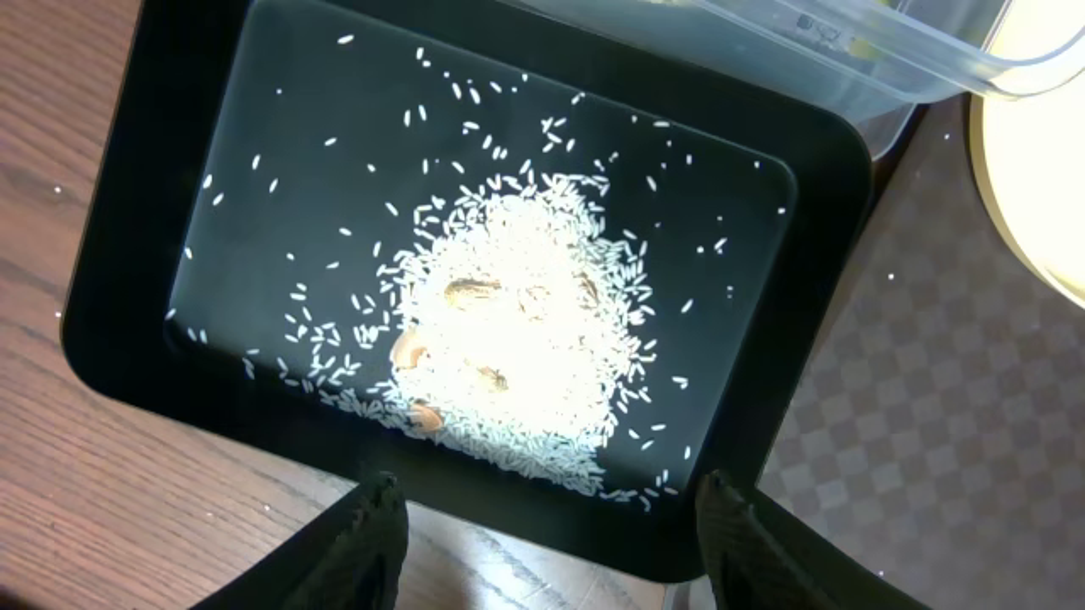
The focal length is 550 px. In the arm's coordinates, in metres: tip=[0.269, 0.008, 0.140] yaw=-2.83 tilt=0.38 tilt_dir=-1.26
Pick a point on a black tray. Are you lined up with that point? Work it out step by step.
Black tray: pixel (133, 358)
Going straight down, the gripper lands at: (544, 359)
Gap right in the image ≈ -0.172 m
Gap up in the image ≈ 0.000 m
Image right, in the arm's axes = (cos(yaw), sin(yaw)) = (cos(-2.83), sin(-2.83)) = (-0.952, -0.307)
Image up, in the arm's axes = (-sin(yaw), cos(yaw)) = (0.307, -0.952)
Move = gap right × image right + gap up × image up = -0.172 × (-0.952, -0.307) + 0.000 × (0.307, -0.952) = (0.164, 0.053) m
Goal = tip + move = (0.269, 0.008) + (0.164, 0.053) = (0.433, 0.061) m
Length of the move = √(0.164² + 0.053²) = 0.172 m
Lined up (within 0.02 m)? 0.172 ≥ 0.02, so no
